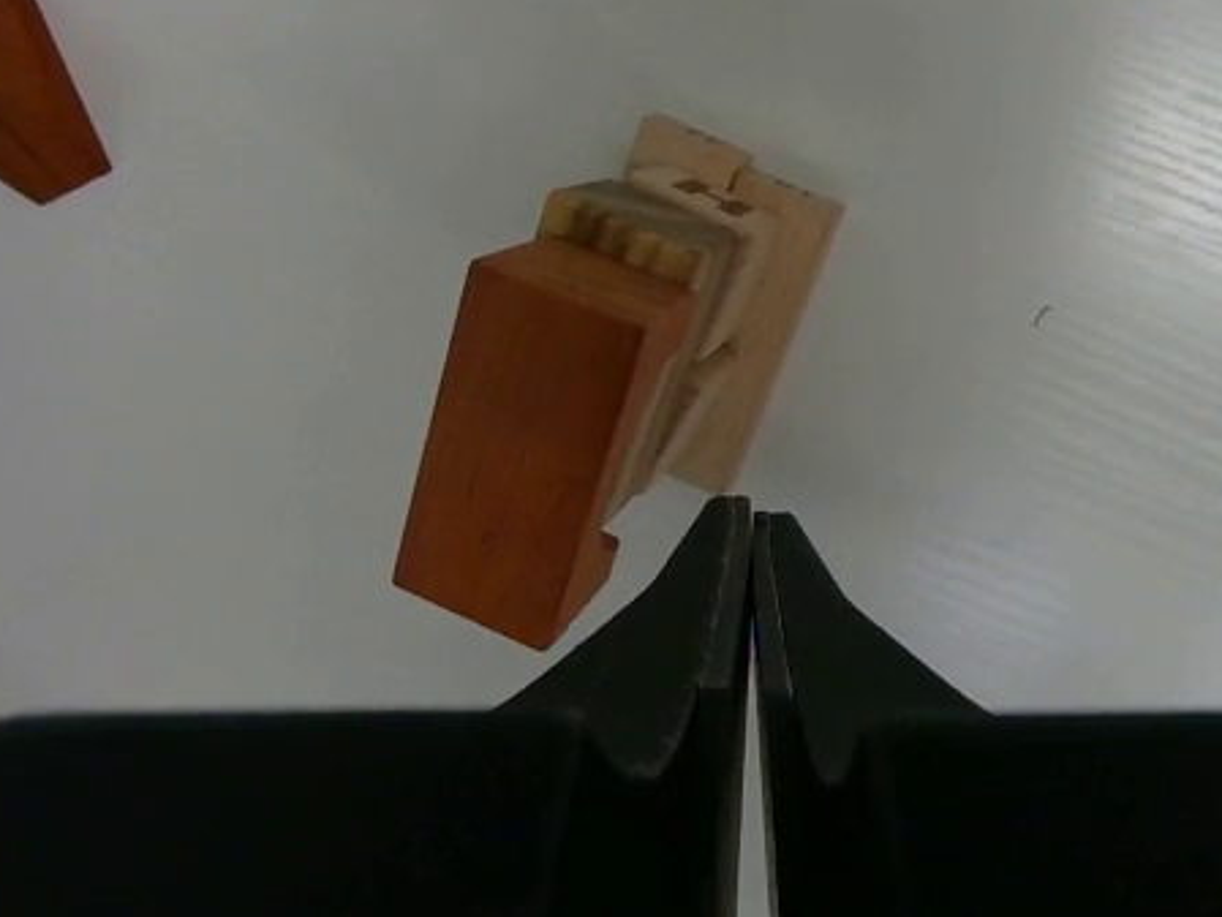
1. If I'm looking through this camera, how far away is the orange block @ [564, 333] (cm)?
16.2
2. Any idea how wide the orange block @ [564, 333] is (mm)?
31
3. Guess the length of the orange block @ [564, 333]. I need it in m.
0.064
